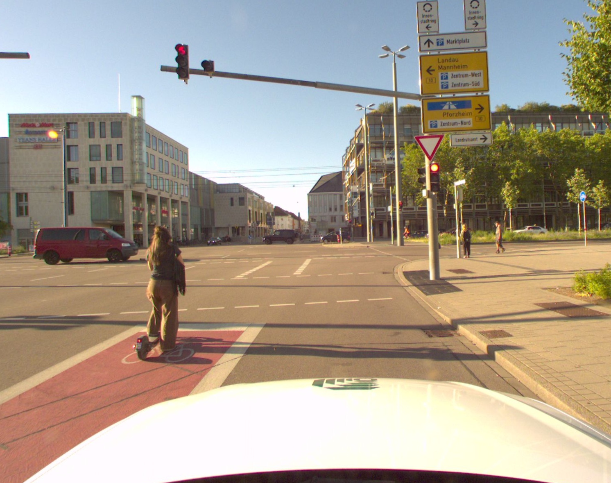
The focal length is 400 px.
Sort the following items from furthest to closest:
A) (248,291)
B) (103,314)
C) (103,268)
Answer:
(103,268) → (248,291) → (103,314)

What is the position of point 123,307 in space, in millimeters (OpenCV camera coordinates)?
(-3609, 1302, 8434)

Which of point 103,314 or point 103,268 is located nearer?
point 103,314

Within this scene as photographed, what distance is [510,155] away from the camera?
179 feet

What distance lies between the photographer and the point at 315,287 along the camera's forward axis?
10.3m

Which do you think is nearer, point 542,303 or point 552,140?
point 542,303

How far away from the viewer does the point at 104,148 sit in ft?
211

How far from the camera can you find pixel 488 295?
7.89 m

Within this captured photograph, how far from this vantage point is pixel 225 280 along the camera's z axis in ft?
40.9

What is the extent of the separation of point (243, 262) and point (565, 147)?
176ft

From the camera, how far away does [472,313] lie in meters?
6.54

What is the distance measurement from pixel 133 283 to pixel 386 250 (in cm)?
1568

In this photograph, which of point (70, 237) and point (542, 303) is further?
point (70, 237)

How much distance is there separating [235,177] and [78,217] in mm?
38993

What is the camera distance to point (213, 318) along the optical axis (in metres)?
7.20

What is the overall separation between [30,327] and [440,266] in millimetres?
12072

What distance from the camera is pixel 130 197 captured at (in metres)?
64.8

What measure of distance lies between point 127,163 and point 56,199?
11734 millimetres

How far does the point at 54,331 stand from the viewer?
259 inches

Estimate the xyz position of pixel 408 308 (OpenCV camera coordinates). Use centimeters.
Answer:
(197, 124, 739)

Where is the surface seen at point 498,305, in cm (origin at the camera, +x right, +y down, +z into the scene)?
(353, 115, 695)

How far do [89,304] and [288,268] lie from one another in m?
7.79

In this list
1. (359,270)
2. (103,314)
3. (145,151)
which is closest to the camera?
(103,314)
